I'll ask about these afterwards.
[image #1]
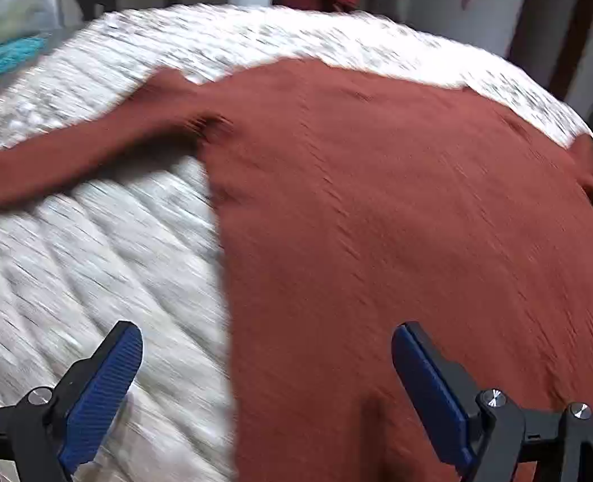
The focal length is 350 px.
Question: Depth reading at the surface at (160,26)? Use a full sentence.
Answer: The distance between the lens and the surface at (160,26) is 427 millimetres.

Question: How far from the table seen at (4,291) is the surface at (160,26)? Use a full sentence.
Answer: The estimated distance from the table seen at (4,291) to the surface at (160,26) is 464 millimetres.

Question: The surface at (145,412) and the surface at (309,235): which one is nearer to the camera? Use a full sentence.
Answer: Of the surface at (145,412) and the surface at (309,235), nearest the camera position is the surface at (145,412).

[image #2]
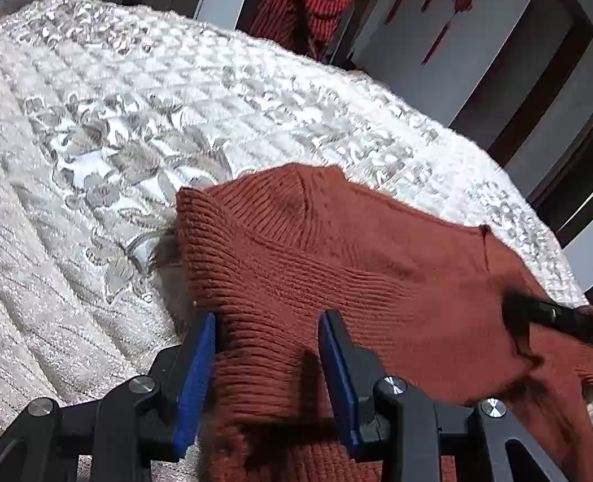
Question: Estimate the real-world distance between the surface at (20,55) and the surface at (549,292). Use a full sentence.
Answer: distance from the surface at (20,55) to the surface at (549,292) is roughly 617 millimetres

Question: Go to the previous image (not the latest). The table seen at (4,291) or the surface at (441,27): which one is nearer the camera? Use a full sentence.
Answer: From the camera's viewpoint, the closer of the table seen at (4,291) and the surface at (441,27) is the table seen at (4,291).

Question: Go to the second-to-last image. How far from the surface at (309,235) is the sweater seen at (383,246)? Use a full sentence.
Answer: The estimated distance from the surface at (309,235) to the sweater seen at (383,246) is 38 millimetres.

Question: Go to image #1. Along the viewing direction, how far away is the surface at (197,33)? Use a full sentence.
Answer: The image puts the surface at (197,33) at a depth of 409 millimetres.

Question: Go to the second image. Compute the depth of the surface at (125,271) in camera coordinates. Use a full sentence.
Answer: Along the camera's viewing axis, the surface at (125,271) is 137 millimetres out.

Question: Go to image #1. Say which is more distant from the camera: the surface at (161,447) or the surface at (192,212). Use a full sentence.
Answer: For the surface at (161,447) versus the surface at (192,212), the deeper object is the surface at (192,212).

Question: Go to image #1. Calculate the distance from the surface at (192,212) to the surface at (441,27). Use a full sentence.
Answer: distance from the surface at (192,212) to the surface at (441,27) is roughly 3102 millimetres

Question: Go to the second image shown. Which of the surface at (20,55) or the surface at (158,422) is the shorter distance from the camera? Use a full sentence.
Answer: Checking the surface at (20,55) against the surface at (158,422), the one with less depth is the surface at (158,422).

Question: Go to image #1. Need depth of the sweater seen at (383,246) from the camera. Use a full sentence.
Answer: The image puts the sweater seen at (383,246) at a depth of 175 millimetres.

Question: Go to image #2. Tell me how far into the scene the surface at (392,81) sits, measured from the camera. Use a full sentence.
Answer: The distance from the camera to the surface at (392,81) is 2680 millimetres.

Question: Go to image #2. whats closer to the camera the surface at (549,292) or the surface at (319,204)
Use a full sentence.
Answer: The surface at (549,292) and the surface at (319,204) differ in depth, and the closer of them is the surface at (319,204).

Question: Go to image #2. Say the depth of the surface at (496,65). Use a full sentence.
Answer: Looking through the camera, the surface at (496,65) is about 2124 millimetres away.

